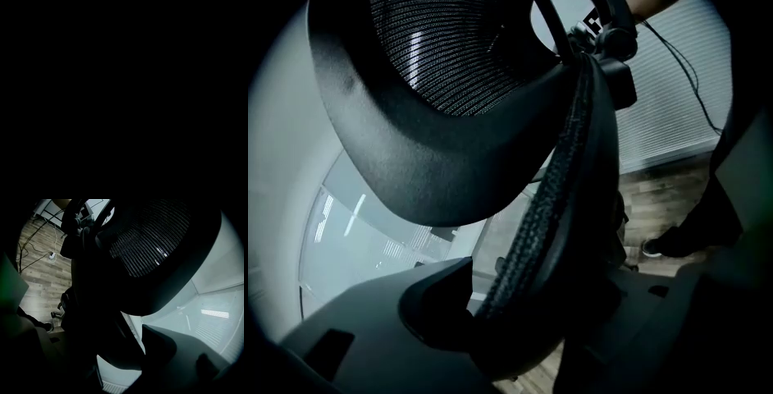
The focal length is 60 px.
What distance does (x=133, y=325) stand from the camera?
30.04 inches

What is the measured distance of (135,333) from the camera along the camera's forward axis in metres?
0.754

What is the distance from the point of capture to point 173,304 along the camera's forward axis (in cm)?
106.7

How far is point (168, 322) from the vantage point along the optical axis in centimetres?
81.2

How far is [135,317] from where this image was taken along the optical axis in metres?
0.967

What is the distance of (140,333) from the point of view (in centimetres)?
75.7

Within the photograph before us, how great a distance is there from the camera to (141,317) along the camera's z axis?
4.274 ft

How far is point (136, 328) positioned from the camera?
2.440 ft
